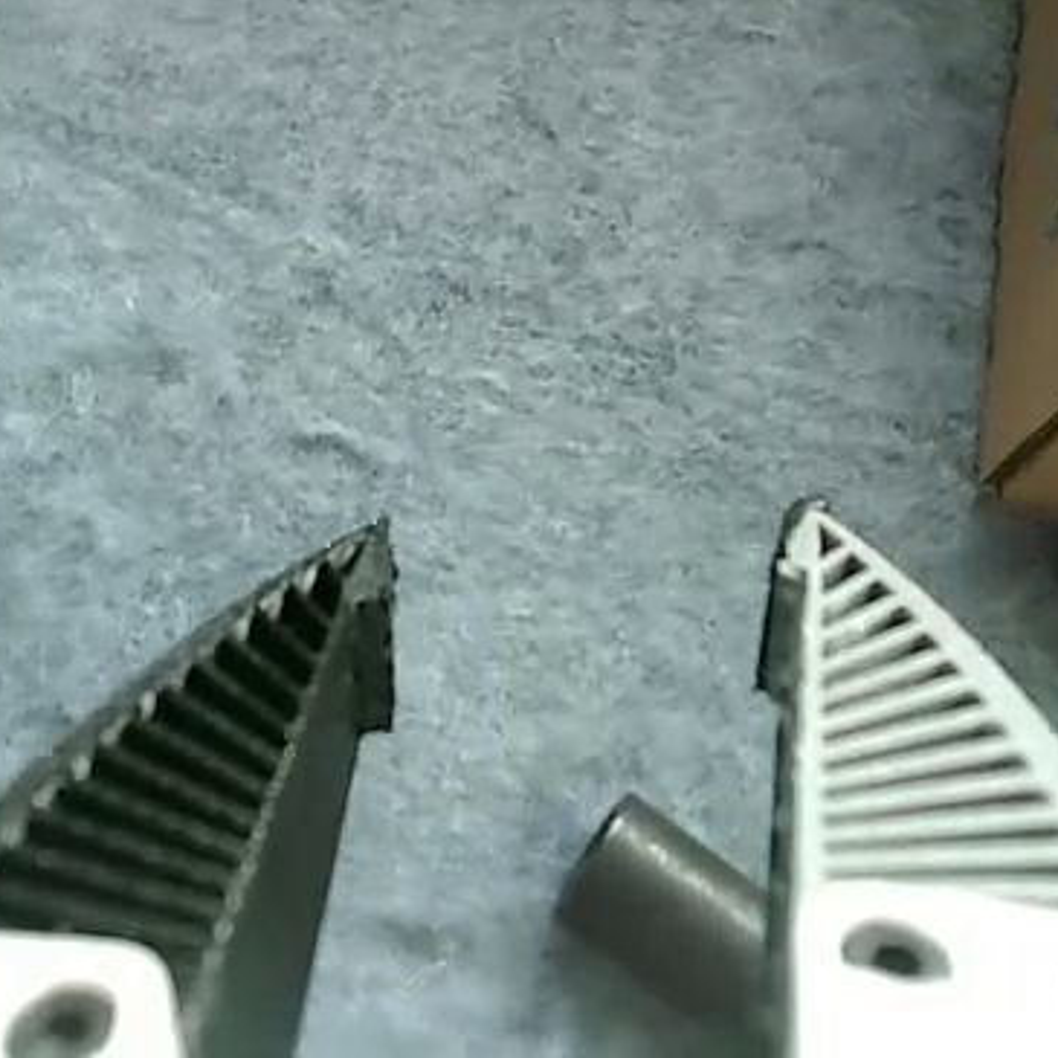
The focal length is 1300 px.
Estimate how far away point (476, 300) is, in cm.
21.7
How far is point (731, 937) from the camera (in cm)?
15.6
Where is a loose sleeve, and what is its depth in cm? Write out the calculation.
Pixel: (656, 900)
Edges: (640, 975), (723, 859)
Apparent size = sqrt((723 - 640)^2 + (975 - 859)^2) = 143 px
Physical size ≈ 1.7 cm
Distance = focal length * physical size / apparent size = 1300 * 1.7 / 143 = 15.5 cm
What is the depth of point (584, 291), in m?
0.220
